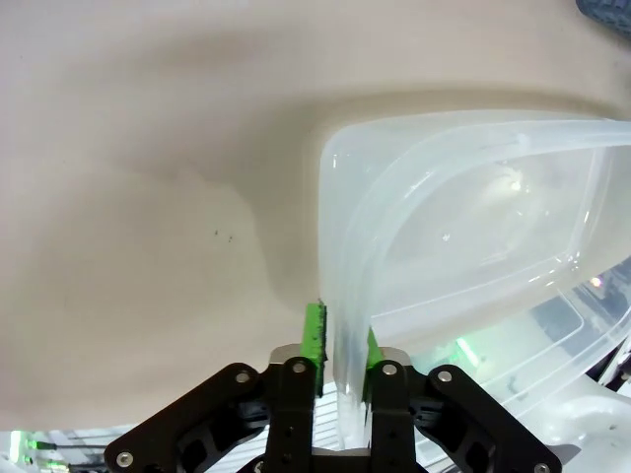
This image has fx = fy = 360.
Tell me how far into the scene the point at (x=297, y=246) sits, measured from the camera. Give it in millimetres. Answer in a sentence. From the lens, the point at (x=297, y=246) is about 203 mm away.
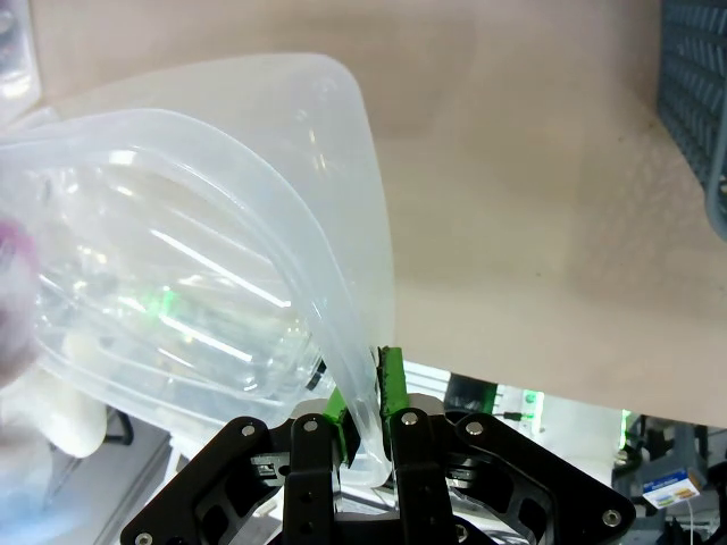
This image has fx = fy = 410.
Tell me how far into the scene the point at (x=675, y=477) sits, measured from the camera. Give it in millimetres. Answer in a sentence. From the lens, the point at (x=675, y=477) is about 1087 mm away.
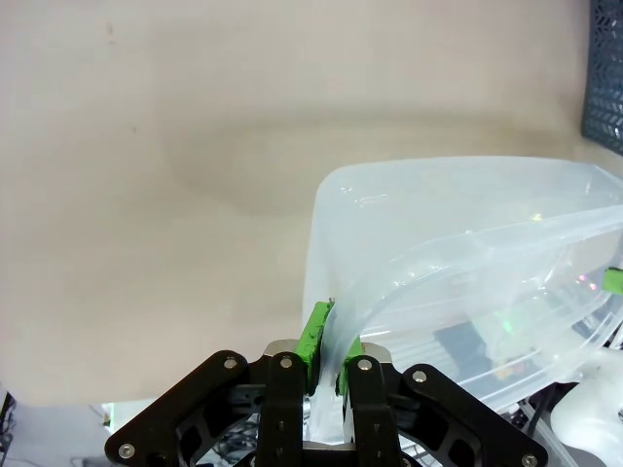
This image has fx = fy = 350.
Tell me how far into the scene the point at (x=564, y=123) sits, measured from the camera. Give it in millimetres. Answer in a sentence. From the lens, the point at (x=564, y=123) is about 382 mm away.
